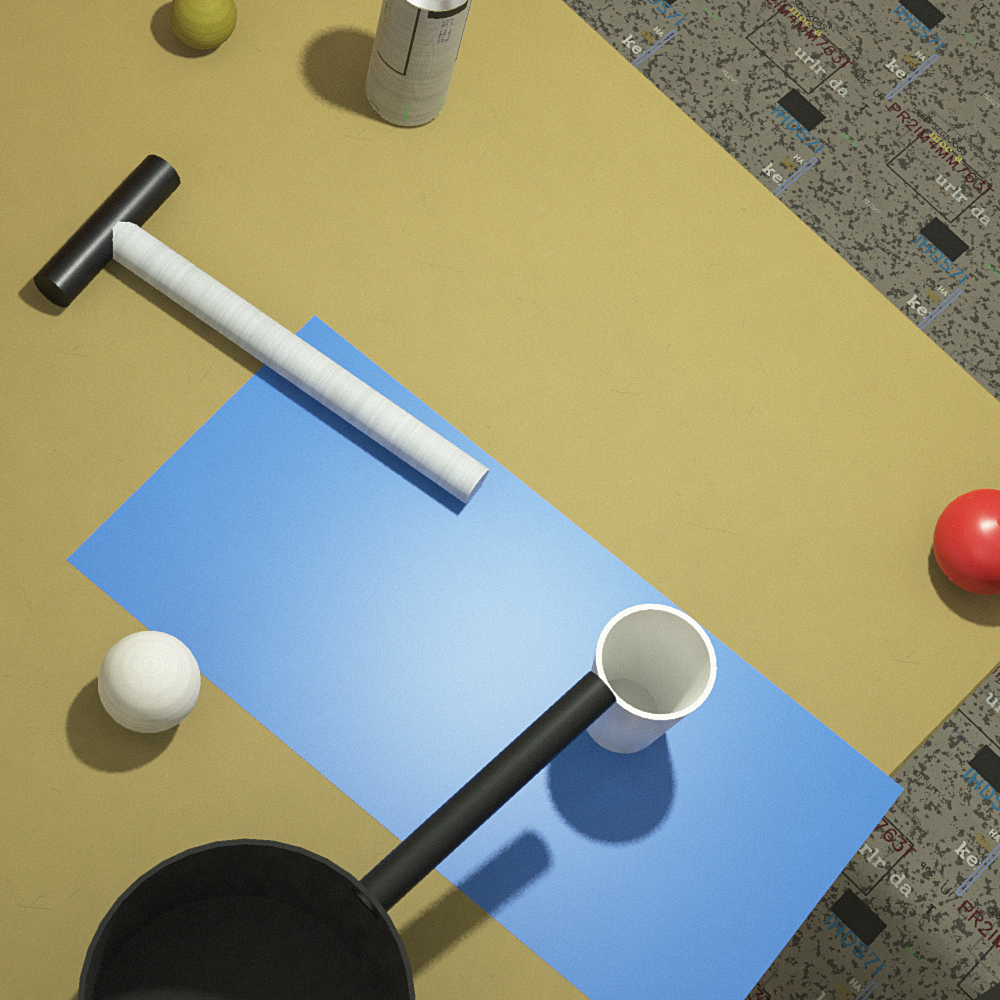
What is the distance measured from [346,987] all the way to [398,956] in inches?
3.38

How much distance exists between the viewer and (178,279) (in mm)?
1466

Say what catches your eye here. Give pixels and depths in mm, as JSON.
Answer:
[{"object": "ball", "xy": [149, 682], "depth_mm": 1327}, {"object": "hammer", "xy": [242, 324], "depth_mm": 1461}]

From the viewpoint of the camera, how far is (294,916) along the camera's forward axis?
133.9 centimetres

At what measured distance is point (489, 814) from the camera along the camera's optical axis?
1279 mm

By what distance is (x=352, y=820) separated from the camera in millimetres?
1371

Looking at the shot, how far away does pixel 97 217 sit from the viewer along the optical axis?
1.473 m

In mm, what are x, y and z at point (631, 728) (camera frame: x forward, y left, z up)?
(1357, -73, -127)

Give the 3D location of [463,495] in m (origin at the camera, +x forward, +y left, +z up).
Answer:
(1.447, 0.022, 0.003)

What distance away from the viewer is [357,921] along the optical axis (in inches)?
51.02

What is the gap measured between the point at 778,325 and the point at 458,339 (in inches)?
8.20

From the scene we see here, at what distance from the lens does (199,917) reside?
133.0 cm

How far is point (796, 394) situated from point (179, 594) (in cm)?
41.1

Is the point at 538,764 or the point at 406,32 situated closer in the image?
the point at 538,764

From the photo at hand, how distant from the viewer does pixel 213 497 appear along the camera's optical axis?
4.717ft

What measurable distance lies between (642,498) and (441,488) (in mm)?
124

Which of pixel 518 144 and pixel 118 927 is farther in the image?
pixel 518 144

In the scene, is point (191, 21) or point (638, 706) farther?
point (191, 21)
